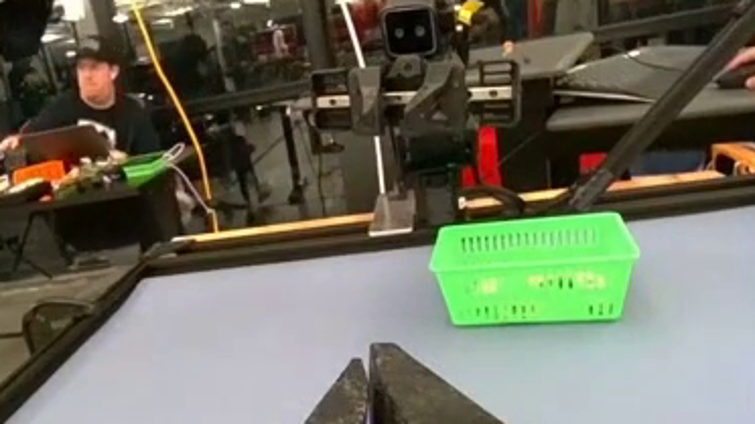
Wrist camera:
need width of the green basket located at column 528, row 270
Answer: 14.0 centimetres
